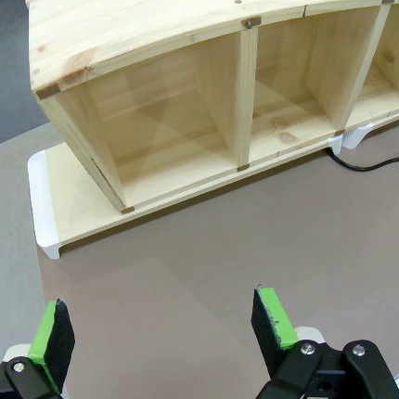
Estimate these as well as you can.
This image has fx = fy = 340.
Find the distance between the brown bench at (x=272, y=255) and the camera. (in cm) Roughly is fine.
52 cm

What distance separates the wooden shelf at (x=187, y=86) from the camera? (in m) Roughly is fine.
0.58 m

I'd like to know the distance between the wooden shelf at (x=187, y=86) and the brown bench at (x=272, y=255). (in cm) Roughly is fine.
33 cm

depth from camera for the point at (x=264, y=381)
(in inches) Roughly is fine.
17 in

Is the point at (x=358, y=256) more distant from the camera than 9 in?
yes

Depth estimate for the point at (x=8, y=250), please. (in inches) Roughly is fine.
39 in

